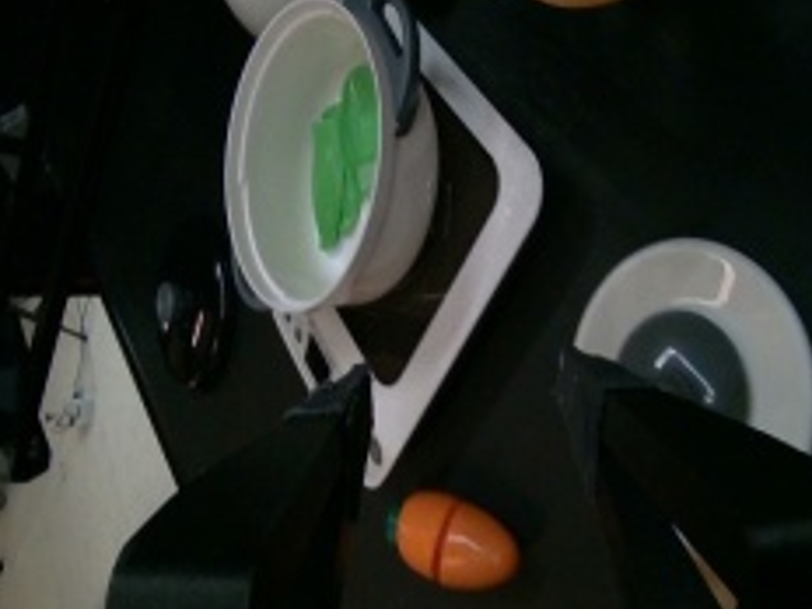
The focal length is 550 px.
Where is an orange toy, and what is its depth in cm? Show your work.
Position in the image: (456, 537)
Edge pixels: (398, 512), (511, 576)
Size in pixels = sqrt((511 - 398)**2 + (576 - 512)**2) = 130 px
True size ~ 6.7 cm
Depth = focal length * true size / size in pixels = 550 * 6.7 / 130 = 28.3 cm
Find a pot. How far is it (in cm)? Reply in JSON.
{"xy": [281, 180], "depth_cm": 31.9}
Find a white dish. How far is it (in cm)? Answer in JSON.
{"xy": [701, 344], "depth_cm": 23.0}
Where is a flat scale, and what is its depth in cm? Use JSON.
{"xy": [456, 250], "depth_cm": 27.6}
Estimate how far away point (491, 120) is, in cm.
26.4
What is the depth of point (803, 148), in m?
0.21
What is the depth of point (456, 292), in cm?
27.5
